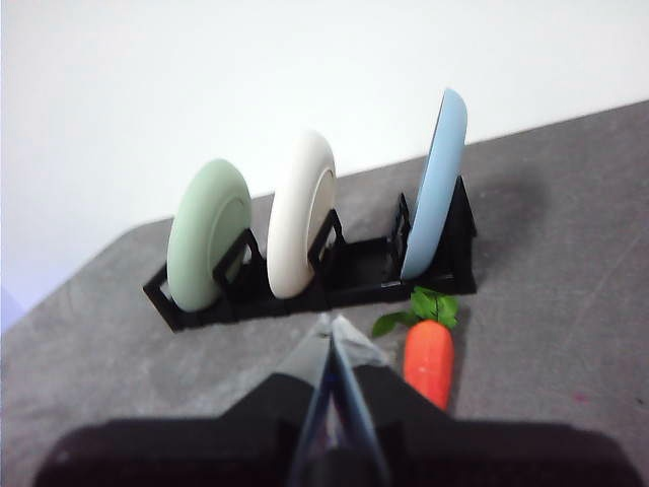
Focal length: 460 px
Question: Distance from the surface at [148, 378] to the surface at [557, 85]? Tell me briefly.
Answer: 700 millimeters

Question: Please tell me the depth of the surface at [137, 22] as seen from the camera. Tell me briefly.
Answer: Looks like 822 millimeters.

Question: distance from camera to the surface at [557, 85]? Tell me briefly.
Answer: Maybe 693 millimeters.

Question: Looking at this photo, what's the depth of the surface at [513, 256]? Answer in a sentence.
Answer: The depth is 485 millimeters.

Question: distance camera the surface at [320, 37]
Answer in a sentence.
Answer: I'd estimate 752 millimeters.

Question: how far away is the surface at [37, 210] from the surface at [137, 22]
Tell me briefly.
Answer: Around 577 millimeters, point to point.

